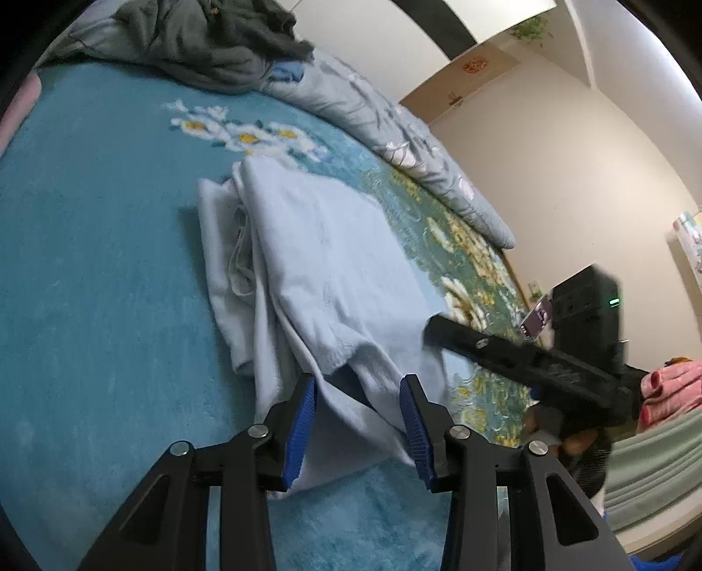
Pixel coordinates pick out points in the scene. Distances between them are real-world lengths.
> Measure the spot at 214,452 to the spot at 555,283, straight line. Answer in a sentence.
Going straight from the spot at 214,452 to the spot at 555,283 covers 91.2 inches.
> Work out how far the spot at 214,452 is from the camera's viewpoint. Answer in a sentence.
The picture puts the spot at 214,452 at a depth of 2.7 inches.
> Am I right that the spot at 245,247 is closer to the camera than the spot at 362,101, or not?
yes
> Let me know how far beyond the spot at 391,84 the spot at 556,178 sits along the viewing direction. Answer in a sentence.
Relative to the spot at 391,84, the spot at 556,178 is further back by 11.7 inches.
